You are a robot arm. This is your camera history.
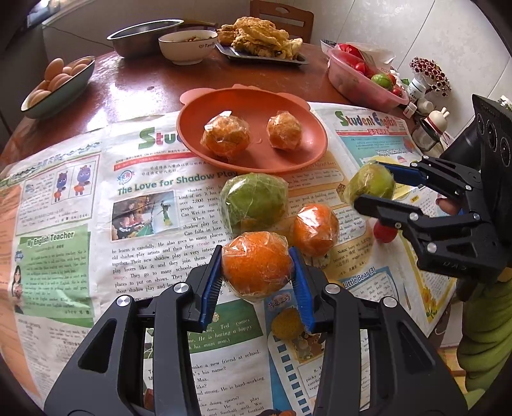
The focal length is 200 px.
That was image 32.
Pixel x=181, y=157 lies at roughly 17.8 cm from the camera.
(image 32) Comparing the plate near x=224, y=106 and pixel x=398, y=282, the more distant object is the plate near x=224, y=106.
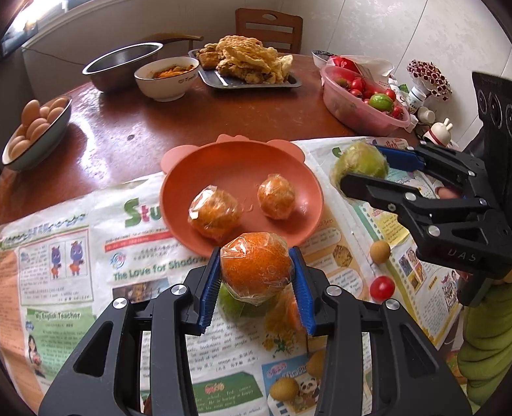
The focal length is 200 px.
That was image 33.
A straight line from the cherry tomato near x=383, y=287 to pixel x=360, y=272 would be 3.3 cm long.
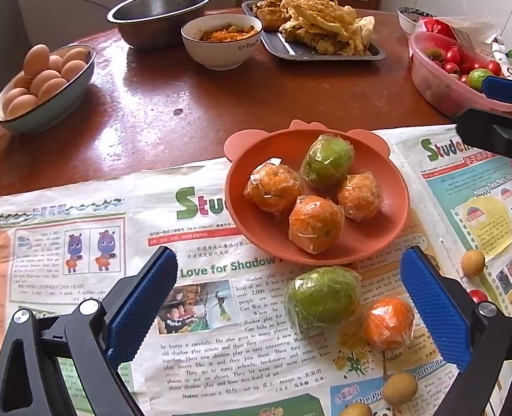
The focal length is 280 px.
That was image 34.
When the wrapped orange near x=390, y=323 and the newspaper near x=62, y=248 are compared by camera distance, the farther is the newspaper.
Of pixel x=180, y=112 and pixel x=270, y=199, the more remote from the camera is pixel x=180, y=112.
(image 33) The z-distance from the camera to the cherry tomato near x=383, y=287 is 15.8 cm.
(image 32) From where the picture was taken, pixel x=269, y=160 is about 19.5 cm away.
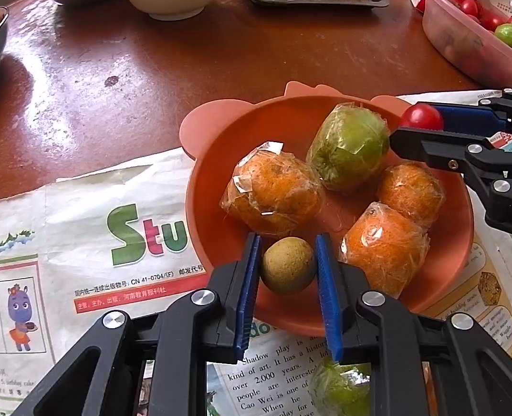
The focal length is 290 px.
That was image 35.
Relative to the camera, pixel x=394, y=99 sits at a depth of 17.5 cm.
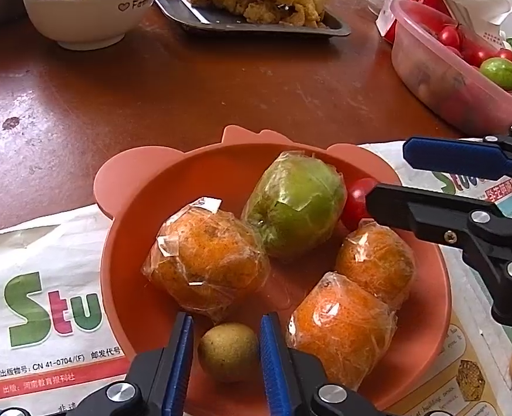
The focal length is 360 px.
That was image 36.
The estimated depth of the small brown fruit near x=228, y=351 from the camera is 11.6 cm.
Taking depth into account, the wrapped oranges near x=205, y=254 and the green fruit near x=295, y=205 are 4.4 cm apart.
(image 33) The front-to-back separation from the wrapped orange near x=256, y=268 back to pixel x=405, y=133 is 29.9 cm.
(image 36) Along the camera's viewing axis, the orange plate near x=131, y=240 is 13.3 cm out.
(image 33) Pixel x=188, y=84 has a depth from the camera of 27.1 cm.
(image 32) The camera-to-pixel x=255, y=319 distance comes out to 12.5 cm.
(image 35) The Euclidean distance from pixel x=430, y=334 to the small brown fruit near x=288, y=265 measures 5.7 cm.
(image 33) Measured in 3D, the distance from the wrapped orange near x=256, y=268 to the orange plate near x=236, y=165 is 15.2 cm.
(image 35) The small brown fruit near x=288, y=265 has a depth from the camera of 10.9 cm.
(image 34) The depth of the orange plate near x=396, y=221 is 21.1 cm.
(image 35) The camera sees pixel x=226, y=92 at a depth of 19.8 cm.
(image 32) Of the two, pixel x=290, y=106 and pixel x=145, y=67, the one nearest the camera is pixel x=290, y=106.
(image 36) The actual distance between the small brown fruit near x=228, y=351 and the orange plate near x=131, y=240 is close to 5.6 cm.
